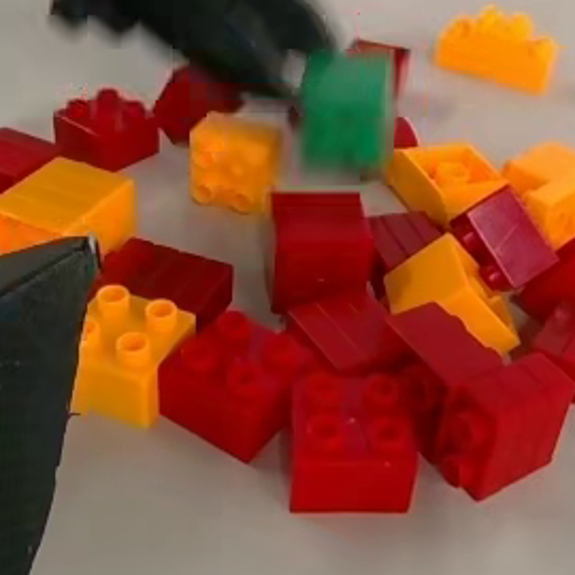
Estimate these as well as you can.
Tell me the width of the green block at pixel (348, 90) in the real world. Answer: 3.2 cm
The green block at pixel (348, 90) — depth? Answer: Roughly 29.4 cm.
